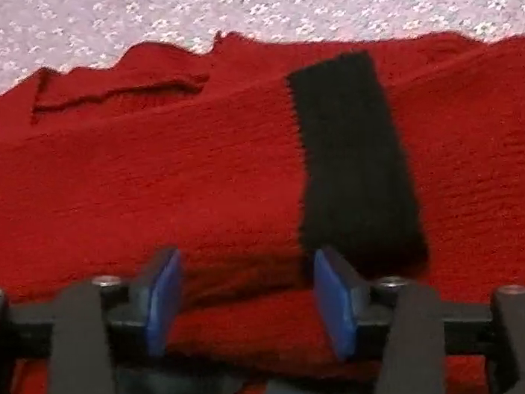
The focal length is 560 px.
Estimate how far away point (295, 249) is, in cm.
18.1
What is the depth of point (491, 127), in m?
0.204
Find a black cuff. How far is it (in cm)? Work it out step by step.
Location: (353, 157)
Endpoints: (306, 173), (405, 154)
Size in pixels = √((405 − 306)² + (173 − 154)²) = 101 px
True size ≈ 3.7 cm
Depth = focal length × true size / size in pixels = 560 × 3.7 / 101 = 20.5 cm
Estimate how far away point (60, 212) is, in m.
0.245
